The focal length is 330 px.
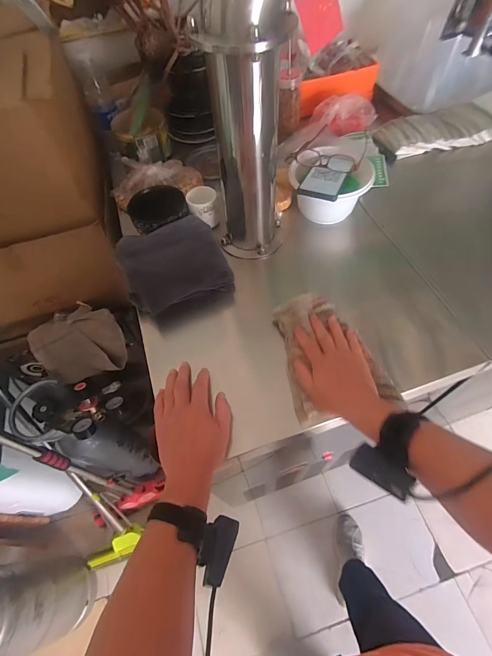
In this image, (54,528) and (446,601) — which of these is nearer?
(446,601)

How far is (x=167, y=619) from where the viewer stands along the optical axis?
298mm

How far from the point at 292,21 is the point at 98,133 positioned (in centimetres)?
61.0

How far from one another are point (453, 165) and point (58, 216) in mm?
1341

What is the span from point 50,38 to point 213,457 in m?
0.79

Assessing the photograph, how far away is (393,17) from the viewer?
35.53 inches

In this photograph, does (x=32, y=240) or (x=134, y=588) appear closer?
(x=134, y=588)

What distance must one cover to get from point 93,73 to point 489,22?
0.73 m

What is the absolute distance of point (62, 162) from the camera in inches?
23.76

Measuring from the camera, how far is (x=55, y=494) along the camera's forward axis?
1205mm

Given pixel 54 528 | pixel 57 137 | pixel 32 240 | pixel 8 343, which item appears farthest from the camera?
pixel 54 528

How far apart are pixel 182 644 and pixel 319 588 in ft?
3.35

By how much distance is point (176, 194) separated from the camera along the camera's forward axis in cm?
67.9

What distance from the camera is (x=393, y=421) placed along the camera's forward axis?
0.39m

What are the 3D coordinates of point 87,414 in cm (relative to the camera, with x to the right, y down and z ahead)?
(-39.5, 21.6, 82.1)

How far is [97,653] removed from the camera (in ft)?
0.87

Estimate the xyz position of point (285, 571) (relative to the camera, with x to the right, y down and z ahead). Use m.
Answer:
(0.133, 0.826, 1.119)

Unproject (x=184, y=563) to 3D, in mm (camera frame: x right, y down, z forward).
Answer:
(-61, 235, 329)

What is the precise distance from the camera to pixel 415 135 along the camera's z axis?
0.77 metres

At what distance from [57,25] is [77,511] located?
4.810 feet

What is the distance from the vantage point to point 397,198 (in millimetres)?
1414

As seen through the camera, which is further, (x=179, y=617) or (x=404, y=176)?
(x=404, y=176)

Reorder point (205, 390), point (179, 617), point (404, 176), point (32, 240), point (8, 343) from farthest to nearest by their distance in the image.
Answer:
point (404, 176), point (8, 343), point (32, 240), point (205, 390), point (179, 617)
